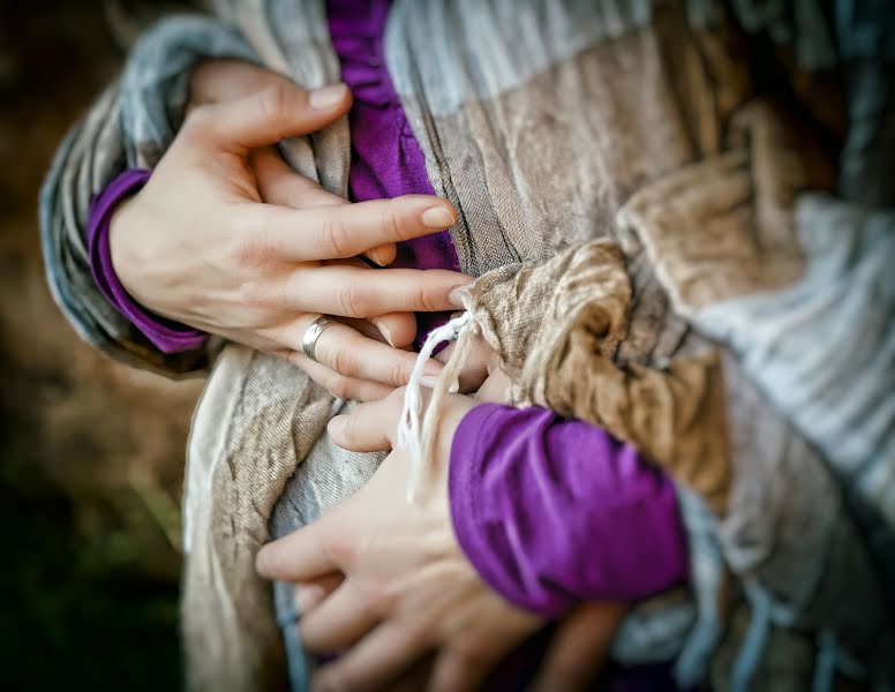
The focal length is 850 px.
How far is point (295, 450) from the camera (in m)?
0.433
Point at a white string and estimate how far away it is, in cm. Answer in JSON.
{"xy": [415, 399], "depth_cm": 38.3}
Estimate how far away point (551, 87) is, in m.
0.355
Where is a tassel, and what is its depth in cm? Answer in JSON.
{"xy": [413, 398], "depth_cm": 38.2}
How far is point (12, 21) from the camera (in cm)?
53.7
